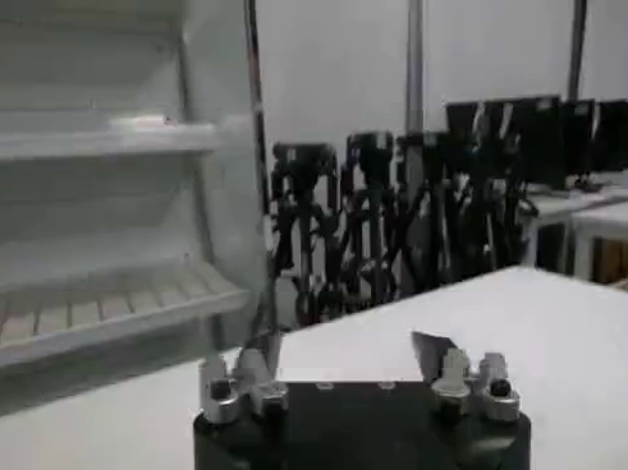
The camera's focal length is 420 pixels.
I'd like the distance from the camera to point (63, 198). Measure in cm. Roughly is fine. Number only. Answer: 109
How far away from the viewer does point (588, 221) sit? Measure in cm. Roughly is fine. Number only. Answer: 135
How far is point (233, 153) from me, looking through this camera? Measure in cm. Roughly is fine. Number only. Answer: 94
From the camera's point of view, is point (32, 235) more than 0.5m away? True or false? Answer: true
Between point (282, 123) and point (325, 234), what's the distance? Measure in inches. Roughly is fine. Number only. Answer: 25
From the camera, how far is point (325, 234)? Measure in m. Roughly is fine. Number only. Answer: 1.11
